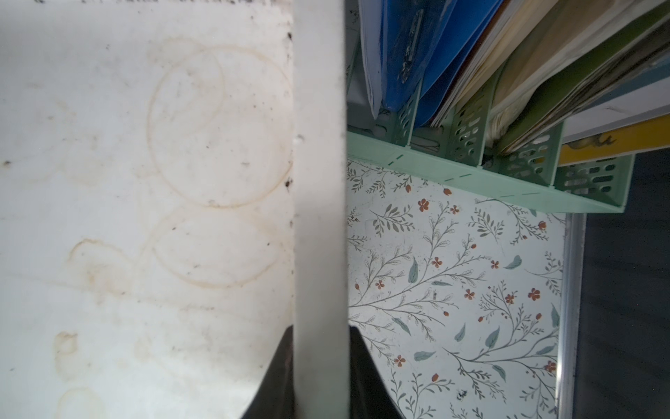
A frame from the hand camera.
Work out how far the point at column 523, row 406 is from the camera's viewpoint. 33.9 cm.
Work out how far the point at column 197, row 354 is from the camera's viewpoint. 10.1 cm.
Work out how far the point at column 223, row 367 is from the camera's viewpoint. 10.1 cm.
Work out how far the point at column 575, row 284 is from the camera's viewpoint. 35.0 cm.
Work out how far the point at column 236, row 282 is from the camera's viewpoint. 10.2 cm.
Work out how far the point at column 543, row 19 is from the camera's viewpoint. 20.2 cm.
